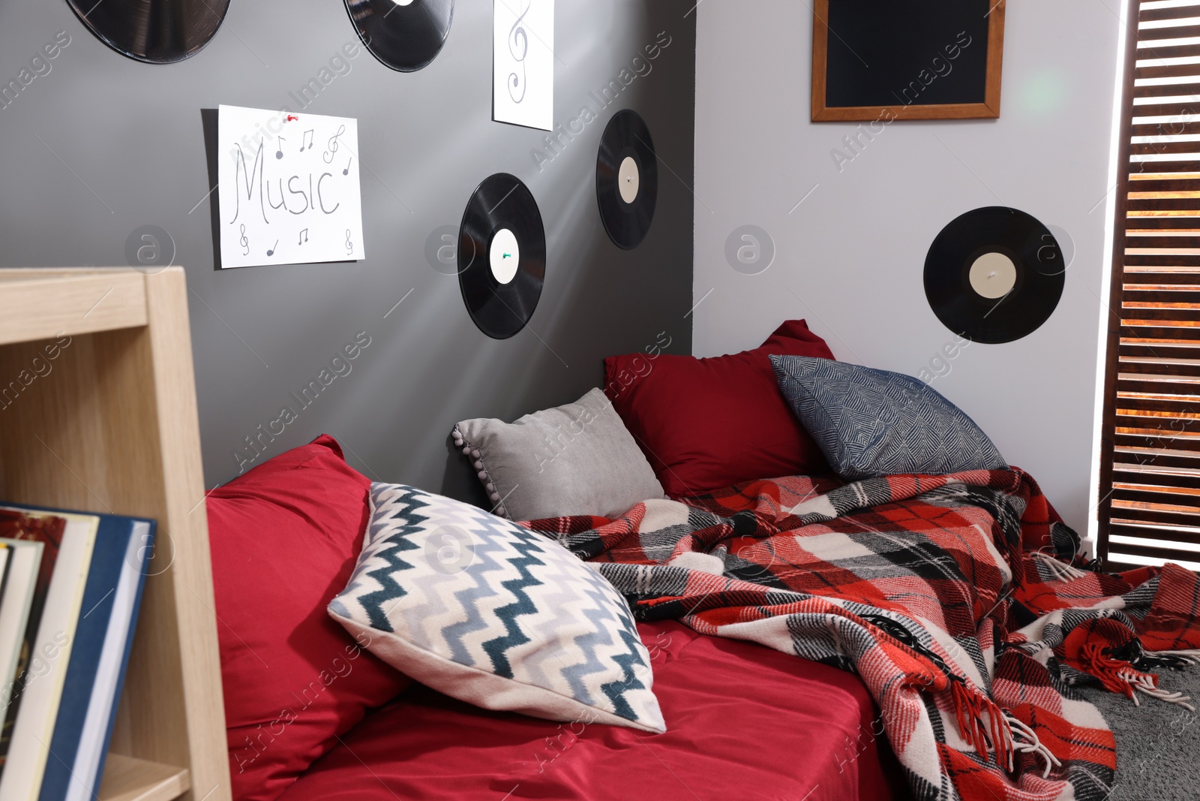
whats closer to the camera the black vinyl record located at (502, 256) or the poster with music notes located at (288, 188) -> poster with music notes
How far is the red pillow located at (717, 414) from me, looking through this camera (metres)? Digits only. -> 2.511
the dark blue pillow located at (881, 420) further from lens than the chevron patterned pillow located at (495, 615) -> yes
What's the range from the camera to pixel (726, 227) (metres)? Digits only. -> 2.997
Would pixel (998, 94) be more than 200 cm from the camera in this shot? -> yes
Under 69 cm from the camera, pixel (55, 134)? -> no
